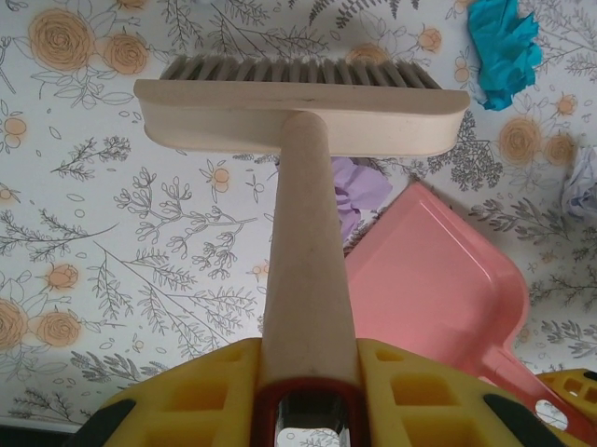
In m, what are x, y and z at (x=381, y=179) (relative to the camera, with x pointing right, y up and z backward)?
(0.065, 0.036, -0.293)

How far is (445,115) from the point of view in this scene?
0.159 m

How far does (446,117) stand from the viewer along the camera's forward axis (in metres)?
0.159

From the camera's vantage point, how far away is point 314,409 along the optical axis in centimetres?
7.3

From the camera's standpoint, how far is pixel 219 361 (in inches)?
2.99

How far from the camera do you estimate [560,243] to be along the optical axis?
1.087ft

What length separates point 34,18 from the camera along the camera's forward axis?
23.7 cm

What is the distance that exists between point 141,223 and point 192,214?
0.037 meters

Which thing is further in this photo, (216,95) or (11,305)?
(11,305)

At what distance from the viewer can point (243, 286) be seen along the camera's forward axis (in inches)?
11.17

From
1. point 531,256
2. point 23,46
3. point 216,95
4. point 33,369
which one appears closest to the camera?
point 216,95

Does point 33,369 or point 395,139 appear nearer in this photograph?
point 395,139

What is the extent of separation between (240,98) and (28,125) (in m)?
0.182

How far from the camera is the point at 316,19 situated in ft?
0.882

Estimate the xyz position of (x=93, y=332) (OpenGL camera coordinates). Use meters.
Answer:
(-0.155, -0.081, -0.268)

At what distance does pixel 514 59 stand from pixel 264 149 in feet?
0.685

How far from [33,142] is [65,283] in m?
0.101
